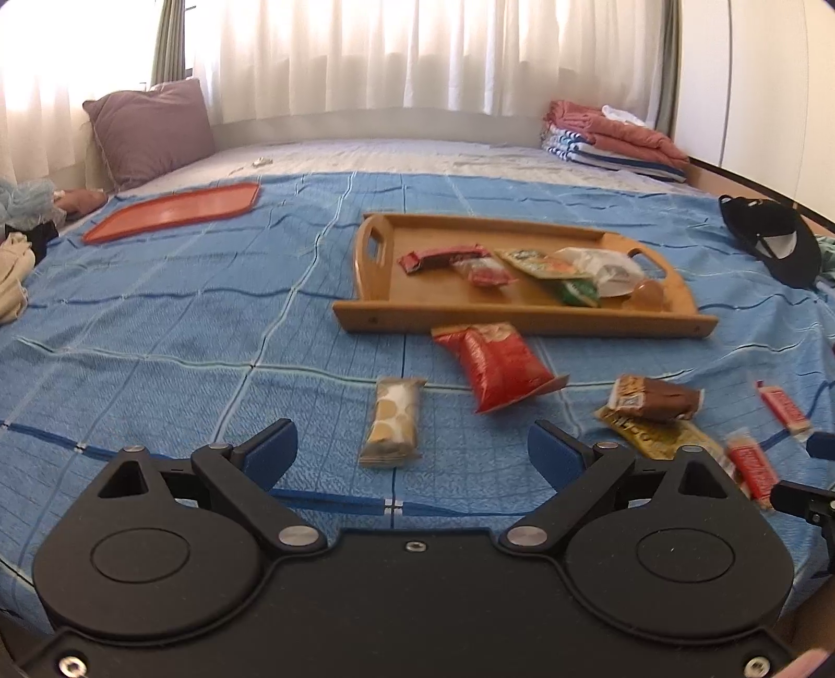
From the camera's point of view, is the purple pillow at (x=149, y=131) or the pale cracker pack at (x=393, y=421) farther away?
The purple pillow.

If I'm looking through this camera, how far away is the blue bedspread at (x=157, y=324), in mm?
Approximately 308 millimetres.

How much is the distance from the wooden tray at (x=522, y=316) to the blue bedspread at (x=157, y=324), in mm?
Approximately 329 millimetres.

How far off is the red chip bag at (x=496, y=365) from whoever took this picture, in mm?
Approximately 237 millimetres.

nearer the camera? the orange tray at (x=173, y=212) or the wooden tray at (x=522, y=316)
The wooden tray.

